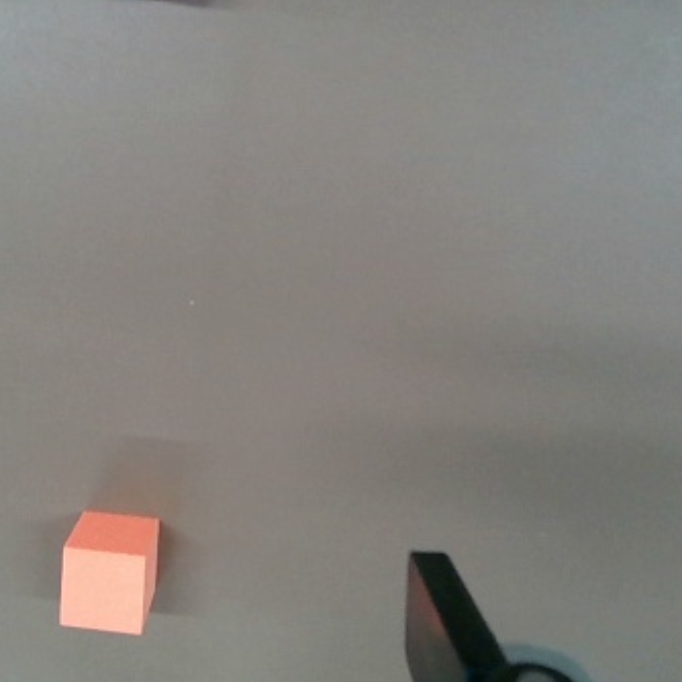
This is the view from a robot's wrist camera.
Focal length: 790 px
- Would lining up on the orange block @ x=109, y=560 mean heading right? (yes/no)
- no
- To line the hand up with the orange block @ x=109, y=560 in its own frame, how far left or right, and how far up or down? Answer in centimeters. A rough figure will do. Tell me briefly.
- The gripper should go 8cm left and 19cm down.
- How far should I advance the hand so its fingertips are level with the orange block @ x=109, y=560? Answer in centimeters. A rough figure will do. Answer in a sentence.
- Along where the gripper points, the separation between its tips and the orange block @ x=109, y=560 is 38cm.
